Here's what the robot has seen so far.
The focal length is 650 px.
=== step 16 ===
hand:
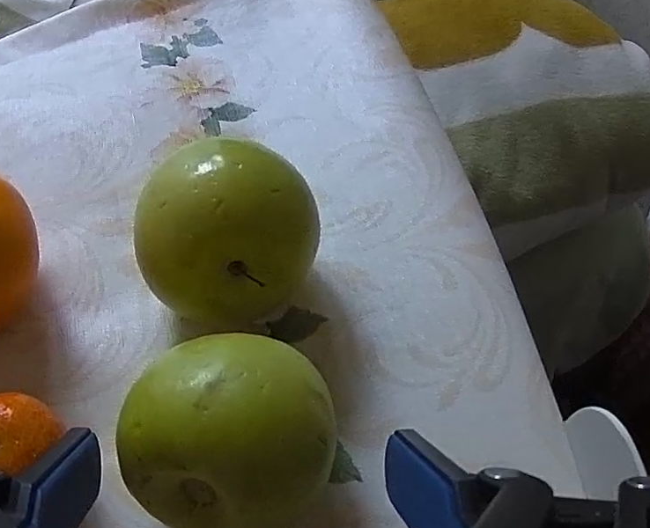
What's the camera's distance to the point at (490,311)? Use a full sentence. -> Along the camera's viewing axis, the point at (490,311) is 8 in out.
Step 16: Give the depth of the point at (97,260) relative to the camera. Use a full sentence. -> The distance from the camera to the point at (97,260) comes out to 8 in.
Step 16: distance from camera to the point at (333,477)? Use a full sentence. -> Measured from the camera, the point at (333,477) is 7 in away.
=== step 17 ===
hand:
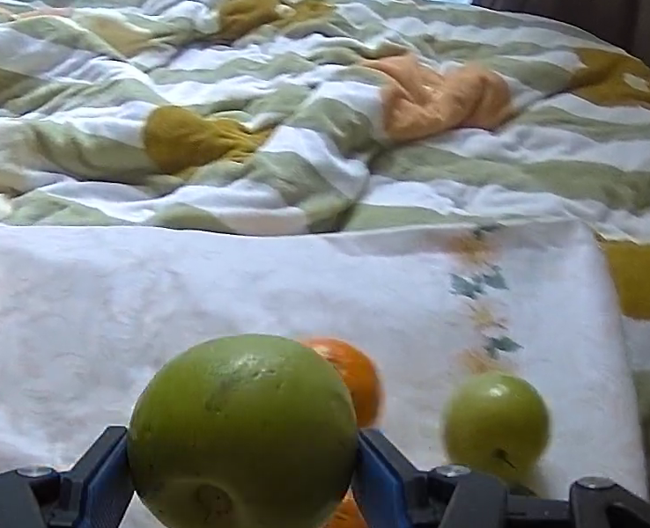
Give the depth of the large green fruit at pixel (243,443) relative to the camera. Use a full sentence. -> The camera is separated from the large green fruit at pixel (243,443) by 5 in.
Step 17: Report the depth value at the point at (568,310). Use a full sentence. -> The distance between the lens and the point at (568,310) is 15 in.
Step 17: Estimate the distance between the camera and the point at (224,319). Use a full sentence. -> The point at (224,319) has a depth from the camera of 15 in.
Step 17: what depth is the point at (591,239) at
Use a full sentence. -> The camera is separated from the point at (591,239) by 16 in.
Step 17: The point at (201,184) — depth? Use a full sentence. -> The distance from the camera to the point at (201,184) comes out to 28 in.
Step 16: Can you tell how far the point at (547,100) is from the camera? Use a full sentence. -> The picture puts the point at (547,100) at a depth of 17 in.
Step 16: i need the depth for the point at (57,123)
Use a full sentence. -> The camera is separated from the point at (57,123) by 9 in.
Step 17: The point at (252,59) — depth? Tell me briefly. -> The point at (252,59) sits 41 in from the camera.
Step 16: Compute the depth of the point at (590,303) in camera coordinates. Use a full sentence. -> As far as I can tell, the point at (590,303) is 22 in from the camera.
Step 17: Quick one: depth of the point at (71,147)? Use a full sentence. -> The picture puts the point at (71,147) at a depth of 31 in.
